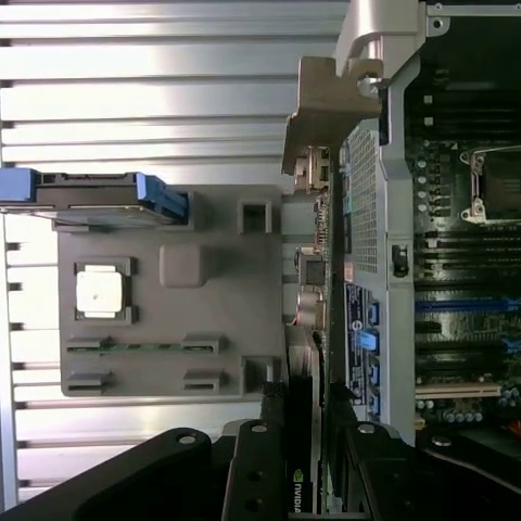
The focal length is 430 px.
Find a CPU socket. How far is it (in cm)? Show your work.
Position in the image: (511, 192)
Edge pixels: (509, 147), (509, 223)
Size in the image = 223 - 147 = 76 px
Physical size ~ 7.3 cm
Depth = focal length * physical size / size in the image = 430 * 7.3 / 76 = 41.3 cm
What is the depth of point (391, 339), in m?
0.26
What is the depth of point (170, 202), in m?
0.33
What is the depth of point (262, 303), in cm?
42.6
